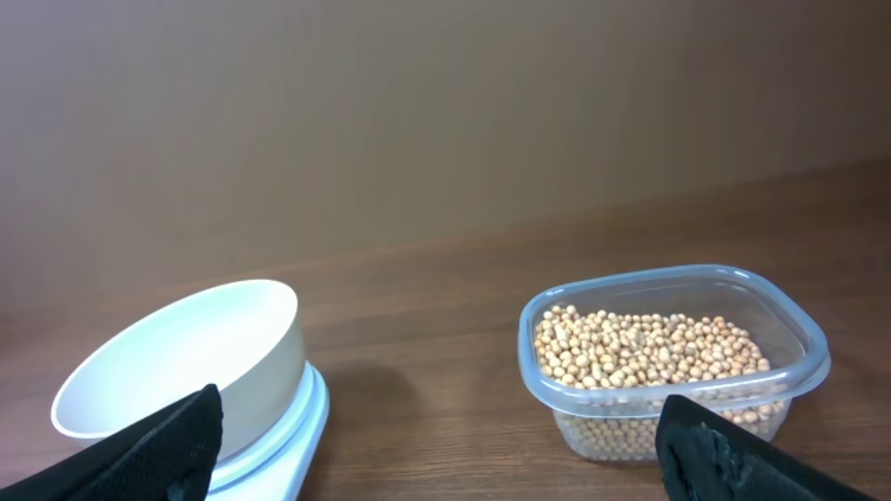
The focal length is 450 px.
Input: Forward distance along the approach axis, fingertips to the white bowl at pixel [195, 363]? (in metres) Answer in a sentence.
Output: The along-axis distance from the fingertips to the white bowl at pixel [195, 363] works out to 0.24m.
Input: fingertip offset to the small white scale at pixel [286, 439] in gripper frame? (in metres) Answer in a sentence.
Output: In the tool frame, the small white scale at pixel [286, 439] is offset from the fingertips by 0.11m to the left, 0.18m down and 0.16m forward.
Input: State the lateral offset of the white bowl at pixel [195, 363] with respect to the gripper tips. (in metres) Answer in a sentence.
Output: To line the gripper up with the white bowl at pixel [195, 363], it needs to move 0.21m to the left.
